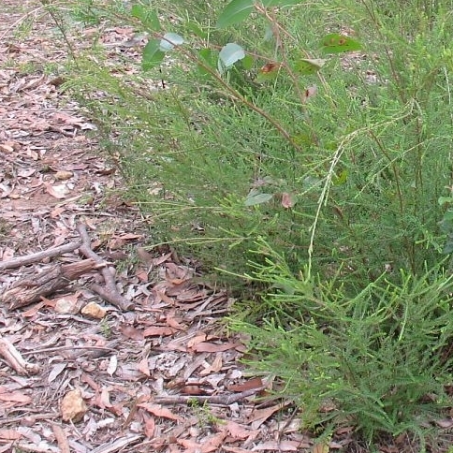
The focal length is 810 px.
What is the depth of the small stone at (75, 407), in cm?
236.7
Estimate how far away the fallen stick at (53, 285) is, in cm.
288.0
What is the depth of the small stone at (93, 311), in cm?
276.4
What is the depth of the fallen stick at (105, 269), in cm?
289.6
